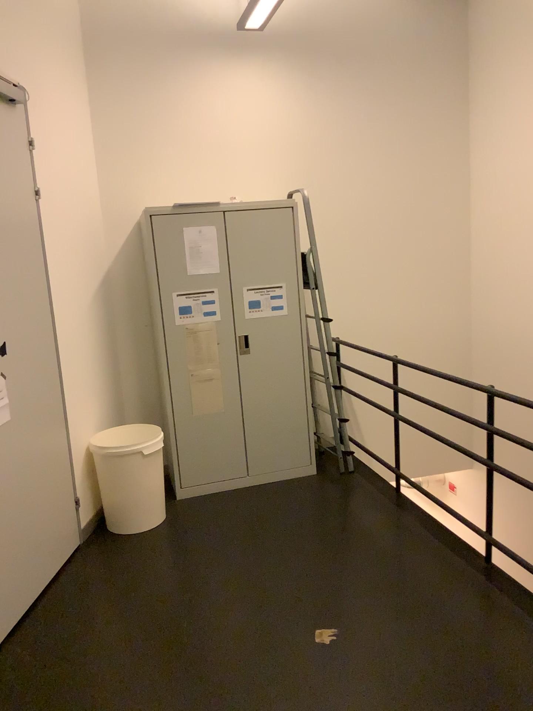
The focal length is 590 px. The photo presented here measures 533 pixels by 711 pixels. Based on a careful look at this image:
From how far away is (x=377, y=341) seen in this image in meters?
4.79

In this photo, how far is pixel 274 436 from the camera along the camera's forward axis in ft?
13.4

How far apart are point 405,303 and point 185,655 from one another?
127 inches

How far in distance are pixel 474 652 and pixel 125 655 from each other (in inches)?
54.6

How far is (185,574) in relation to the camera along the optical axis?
2.97m

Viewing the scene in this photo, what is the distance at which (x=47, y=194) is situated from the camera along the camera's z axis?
320 cm

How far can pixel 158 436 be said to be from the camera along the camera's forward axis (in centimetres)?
364

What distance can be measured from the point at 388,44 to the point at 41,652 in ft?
14.7

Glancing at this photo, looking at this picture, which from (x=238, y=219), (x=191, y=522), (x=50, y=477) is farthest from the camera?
(x=238, y=219)

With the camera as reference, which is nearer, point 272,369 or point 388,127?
point 272,369

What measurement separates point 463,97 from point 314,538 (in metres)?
3.55

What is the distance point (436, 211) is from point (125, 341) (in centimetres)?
264

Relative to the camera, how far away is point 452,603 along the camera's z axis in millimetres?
2582

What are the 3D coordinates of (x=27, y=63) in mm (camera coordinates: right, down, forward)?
(-1222, -1459, 3033)

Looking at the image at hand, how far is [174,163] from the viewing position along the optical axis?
4.16 metres

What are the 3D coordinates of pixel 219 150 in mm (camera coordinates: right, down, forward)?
(-330, -1415, 4223)

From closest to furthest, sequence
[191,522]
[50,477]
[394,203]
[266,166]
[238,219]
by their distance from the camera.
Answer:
[50,477], [191,522], [238,219], [266,166], [394,203]

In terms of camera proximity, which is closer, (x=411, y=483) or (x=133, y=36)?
(x=411, y=483)

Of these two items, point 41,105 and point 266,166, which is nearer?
point 41,105

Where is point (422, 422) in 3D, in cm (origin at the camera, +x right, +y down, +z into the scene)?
(93, 44, 350)

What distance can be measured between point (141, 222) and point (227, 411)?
54.2 inches

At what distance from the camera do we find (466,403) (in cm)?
302

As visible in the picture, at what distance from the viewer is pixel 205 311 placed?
381 cm
